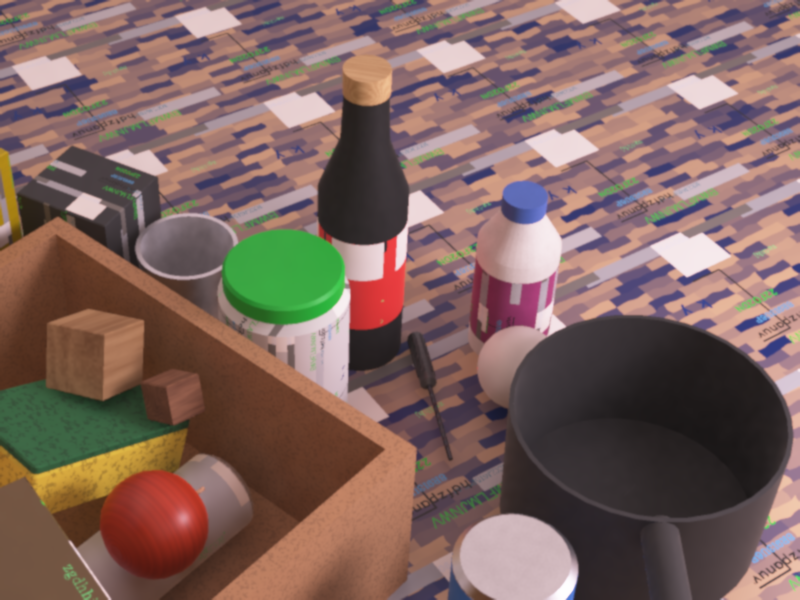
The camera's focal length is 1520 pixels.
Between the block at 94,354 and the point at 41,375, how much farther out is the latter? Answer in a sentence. The range offset of the point at 41,375 beyond the block at 94,354 is 14 centimetres.
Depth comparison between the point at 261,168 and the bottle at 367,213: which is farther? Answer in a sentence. Of the point at 261,168 and the bottle at 367,213, the more remote from the camera is the point at 261,168.
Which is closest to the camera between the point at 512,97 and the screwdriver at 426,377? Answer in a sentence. Of the point at 512,97 and the screwdriver at 426,377, the one in front from the camera's view is the screwdriver at 426,377.
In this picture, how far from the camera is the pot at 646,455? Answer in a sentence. The pot at 646,455 sits 100 centimetres from the camera.
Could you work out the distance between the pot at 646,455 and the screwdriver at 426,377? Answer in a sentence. The real-world distance between the pot at 646,455 and the screwdriver at 426,377 is approximately 16 centimetres.
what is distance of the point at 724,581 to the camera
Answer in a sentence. The point at 724,581 sits 91 centimetres from the camera.
